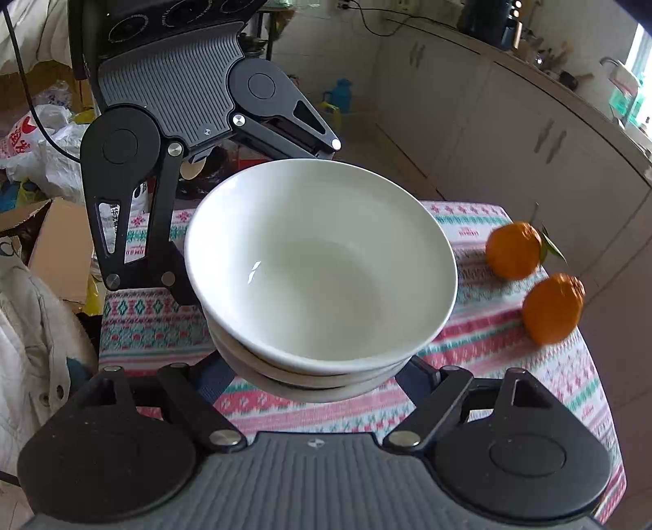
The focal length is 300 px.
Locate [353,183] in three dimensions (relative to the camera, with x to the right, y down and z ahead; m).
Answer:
(0.019, -0.048, 0.145)

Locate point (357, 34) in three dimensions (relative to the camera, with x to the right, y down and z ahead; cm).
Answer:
(24.0, -139.0, 129.4)

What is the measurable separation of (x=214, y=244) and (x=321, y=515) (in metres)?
0.108

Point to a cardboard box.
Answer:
[53, 244]

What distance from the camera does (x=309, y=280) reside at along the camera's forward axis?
0.152m

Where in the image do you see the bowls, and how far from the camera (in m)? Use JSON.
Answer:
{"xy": [322, 265], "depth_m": 0.156}

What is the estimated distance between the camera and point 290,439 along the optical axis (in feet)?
0.184

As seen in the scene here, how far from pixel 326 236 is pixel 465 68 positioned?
1.305 m

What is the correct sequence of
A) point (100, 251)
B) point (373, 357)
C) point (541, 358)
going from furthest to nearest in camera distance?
point (541, 358), point (100, 251), point (373, 357)

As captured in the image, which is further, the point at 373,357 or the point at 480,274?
the point at 480,274

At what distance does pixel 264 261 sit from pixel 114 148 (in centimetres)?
9.5

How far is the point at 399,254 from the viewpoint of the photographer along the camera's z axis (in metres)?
0.140

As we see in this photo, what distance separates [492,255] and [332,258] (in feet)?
0.963

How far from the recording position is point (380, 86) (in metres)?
1.502

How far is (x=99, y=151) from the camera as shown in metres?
0.105

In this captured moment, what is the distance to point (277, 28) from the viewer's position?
0.961 m

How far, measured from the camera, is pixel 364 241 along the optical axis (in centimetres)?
15.2

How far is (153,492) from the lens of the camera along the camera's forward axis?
1.42 inches

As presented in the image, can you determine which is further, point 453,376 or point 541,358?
point 541,358
